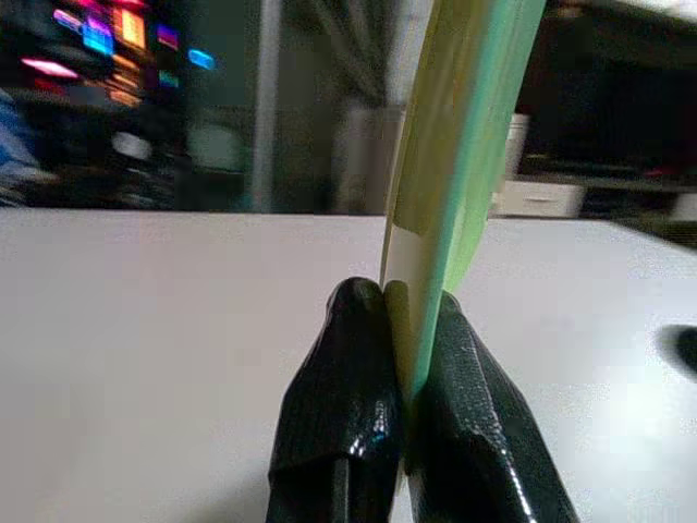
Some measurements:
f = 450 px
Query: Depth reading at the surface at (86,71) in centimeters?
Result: 103.7
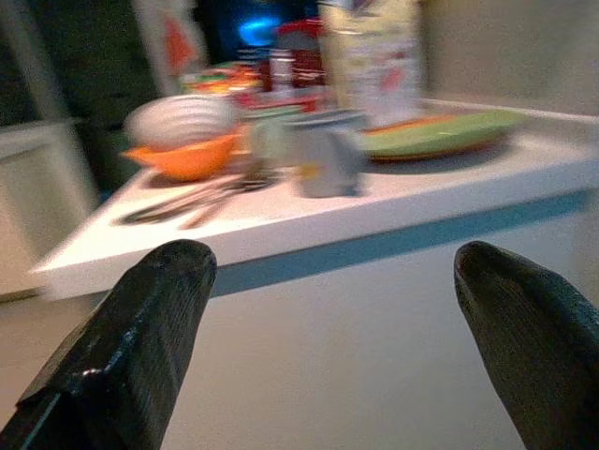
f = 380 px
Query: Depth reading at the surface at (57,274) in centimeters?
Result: 34.3
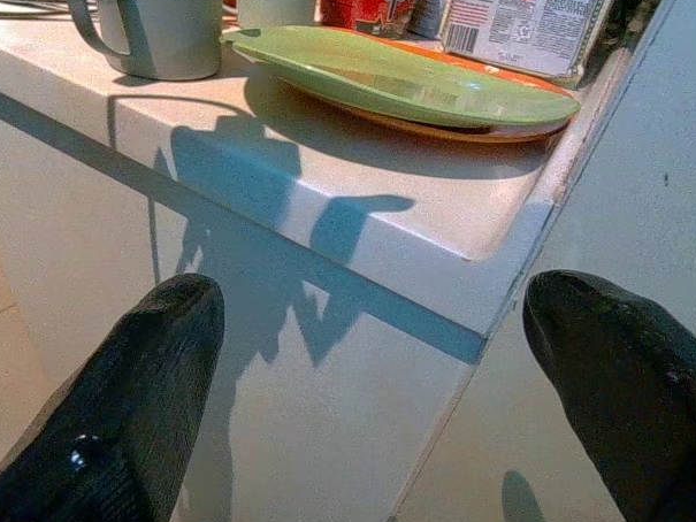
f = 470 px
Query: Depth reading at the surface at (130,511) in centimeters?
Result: 6.0
